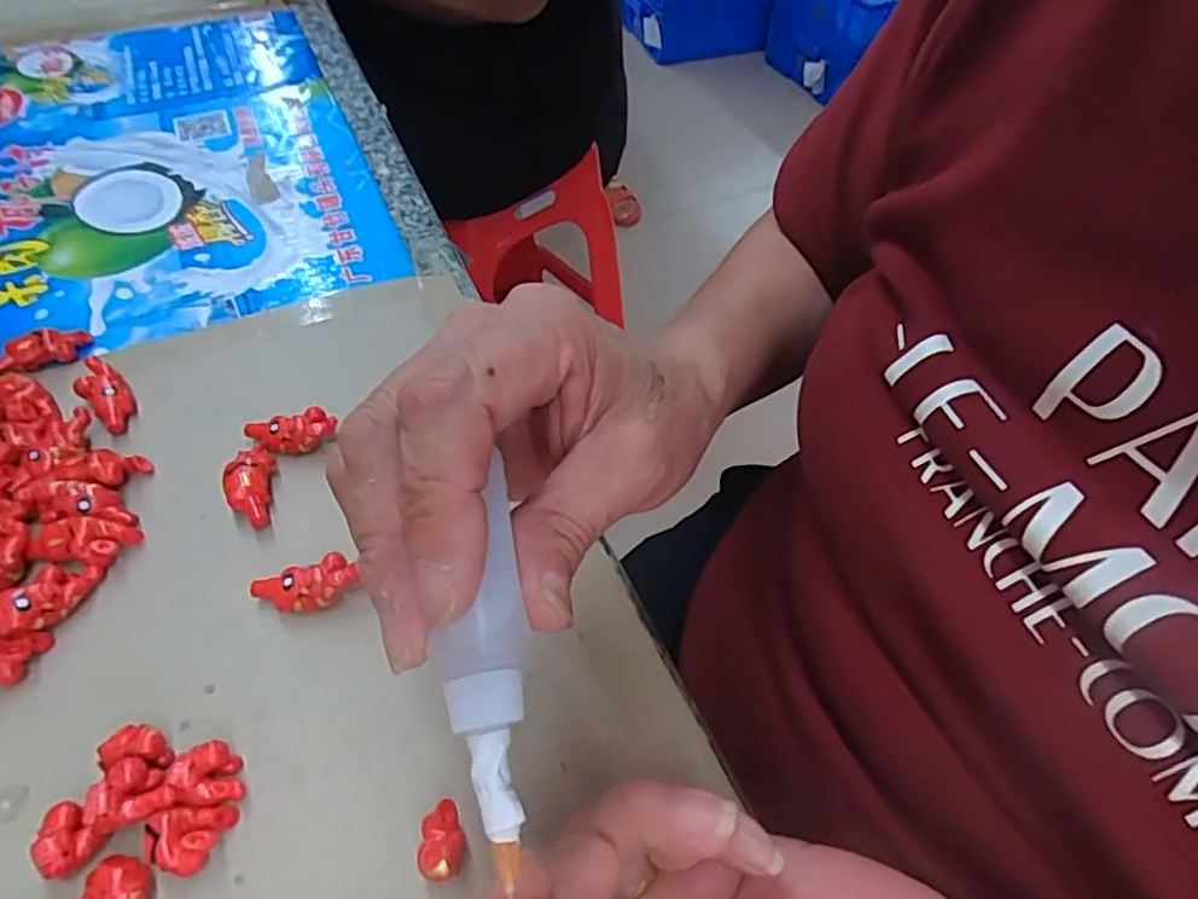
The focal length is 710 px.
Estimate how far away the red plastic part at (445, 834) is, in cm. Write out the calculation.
Edges: (449, 798), (436, 882)
Actual size: about 2.6 cm
Size in pixels = sqrt((449 - 436)^2 + (882 - 798)^2) = 85 px
Depth = focal length * actual size / size in pixels = 710 * 2.6 / 85 = 21.7 cm
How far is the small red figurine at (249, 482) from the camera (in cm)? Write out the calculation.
Edges: (260, 446), (250, 525)
Actual size: about 3.3 cm
Size in pixels = sqrt((260 - 250)^2 + (525 - 446)^2) = 80 px
Depth = focal length * actual size / size in pixels = 710 * 3.3 / 80 = 29.3 cm
